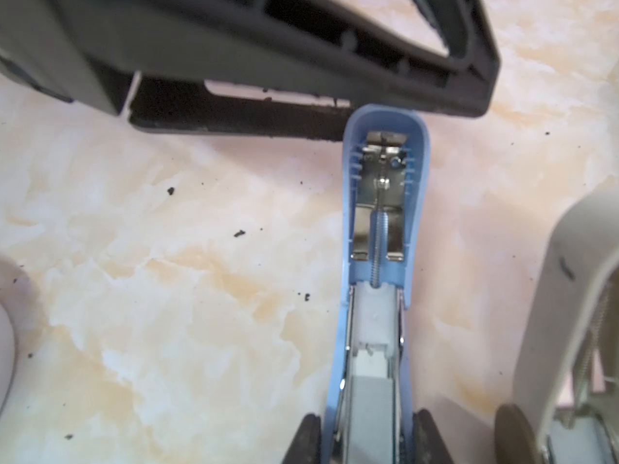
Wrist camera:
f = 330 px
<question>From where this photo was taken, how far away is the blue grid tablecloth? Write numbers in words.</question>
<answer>Not visible.</answer>
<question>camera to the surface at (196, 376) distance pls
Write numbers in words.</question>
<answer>Twelve centimetres.</answer>
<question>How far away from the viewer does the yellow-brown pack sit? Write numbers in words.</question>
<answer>Can't see any yellow-brown pack.</answer>
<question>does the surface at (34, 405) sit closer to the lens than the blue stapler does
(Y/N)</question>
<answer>N.</answer>
